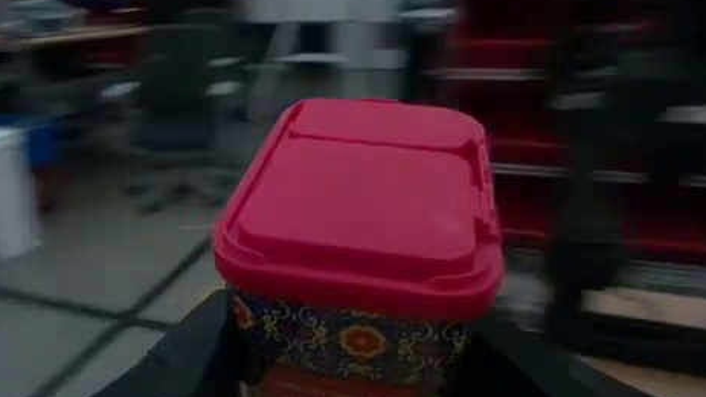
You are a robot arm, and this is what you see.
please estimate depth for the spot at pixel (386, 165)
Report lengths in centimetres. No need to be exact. Approximately 9cm.
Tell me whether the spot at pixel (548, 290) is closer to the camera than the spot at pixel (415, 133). No.
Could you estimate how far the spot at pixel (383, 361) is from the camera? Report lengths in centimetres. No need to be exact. Approximately 8cm.
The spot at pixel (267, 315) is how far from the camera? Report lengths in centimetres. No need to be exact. Approximately 8cm.
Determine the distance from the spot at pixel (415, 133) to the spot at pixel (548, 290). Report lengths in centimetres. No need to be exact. Approximately 59cm.
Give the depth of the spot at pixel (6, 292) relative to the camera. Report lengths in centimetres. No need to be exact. Approximately 202cm.
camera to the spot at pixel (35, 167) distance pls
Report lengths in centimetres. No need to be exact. Approximately 265cm.
